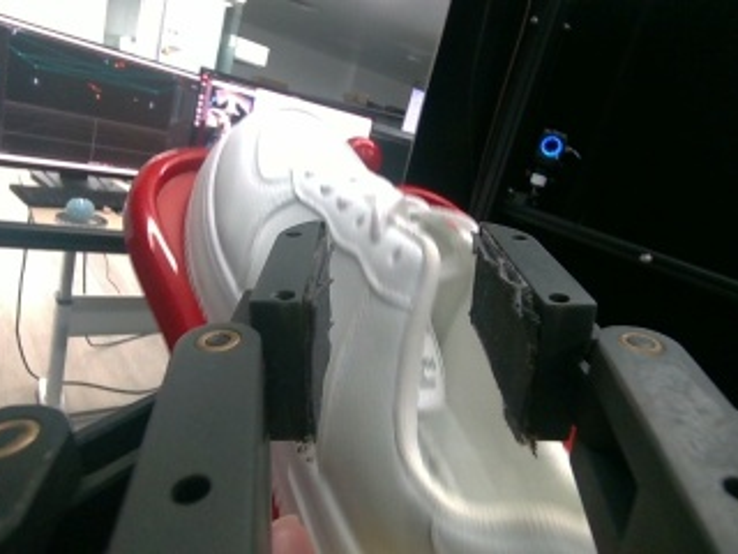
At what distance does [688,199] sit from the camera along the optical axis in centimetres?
114.9

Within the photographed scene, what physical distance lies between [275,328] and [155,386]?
207.5cm

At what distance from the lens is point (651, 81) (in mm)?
1214

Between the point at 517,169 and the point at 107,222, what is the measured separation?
43.88 inches

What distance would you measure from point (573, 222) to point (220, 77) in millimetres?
1195

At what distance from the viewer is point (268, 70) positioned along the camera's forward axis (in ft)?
15.605

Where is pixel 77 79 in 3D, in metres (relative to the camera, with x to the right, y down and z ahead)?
(-0.784, -0.530, 1.337)

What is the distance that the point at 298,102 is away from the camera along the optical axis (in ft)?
5.719

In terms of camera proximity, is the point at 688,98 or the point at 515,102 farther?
the point at 515,102

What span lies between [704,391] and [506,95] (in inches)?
59.23

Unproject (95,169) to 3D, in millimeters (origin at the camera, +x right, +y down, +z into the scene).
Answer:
(-807, -316, 1470)

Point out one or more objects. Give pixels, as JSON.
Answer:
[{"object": "sneaker", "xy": [388, 347]}]

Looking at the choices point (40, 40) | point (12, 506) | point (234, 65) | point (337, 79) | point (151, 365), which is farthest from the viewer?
point (234, 65)

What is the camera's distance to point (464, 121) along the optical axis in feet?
4.756

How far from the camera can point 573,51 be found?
4.503 ft

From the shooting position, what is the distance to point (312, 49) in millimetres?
4492

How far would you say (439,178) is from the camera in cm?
152.8

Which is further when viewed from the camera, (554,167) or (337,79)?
(337,79)
